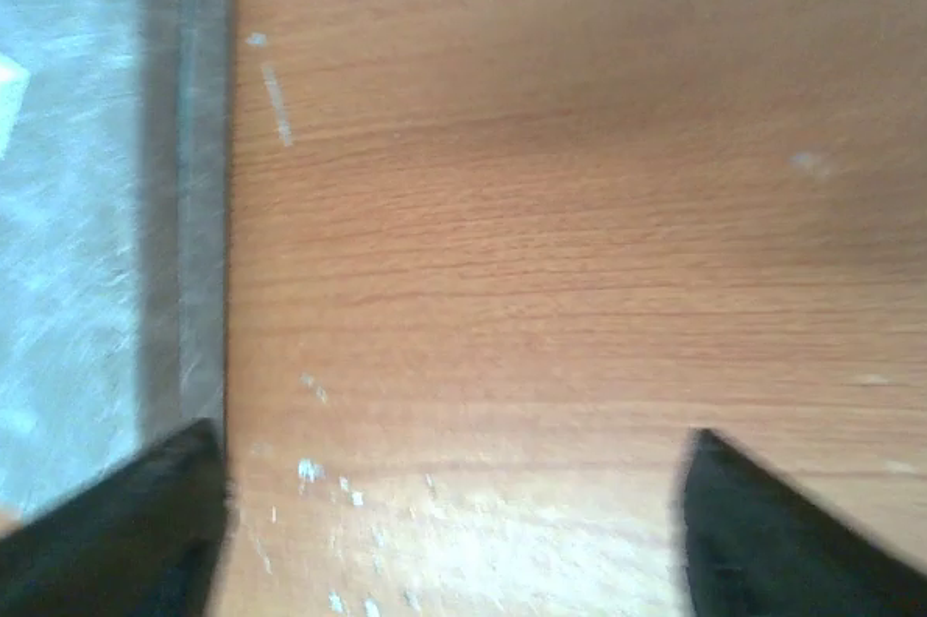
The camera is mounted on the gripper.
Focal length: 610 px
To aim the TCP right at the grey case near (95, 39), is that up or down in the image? up
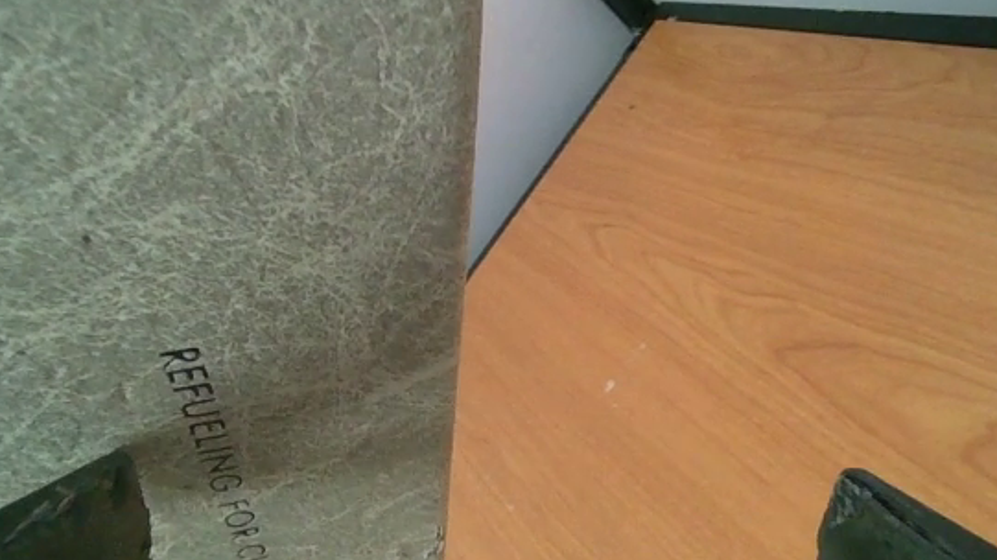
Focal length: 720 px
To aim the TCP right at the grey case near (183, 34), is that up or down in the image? up
